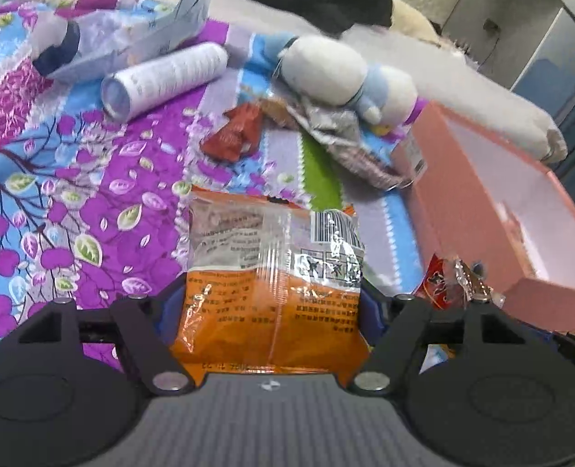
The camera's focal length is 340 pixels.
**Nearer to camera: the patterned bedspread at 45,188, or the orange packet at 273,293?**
Closer: the orange packet

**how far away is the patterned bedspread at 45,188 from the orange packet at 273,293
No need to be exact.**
I'd say 24 centimetres.

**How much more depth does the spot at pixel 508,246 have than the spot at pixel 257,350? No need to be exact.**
About 15 centimetres.

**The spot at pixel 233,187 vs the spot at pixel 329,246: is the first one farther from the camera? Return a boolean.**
true

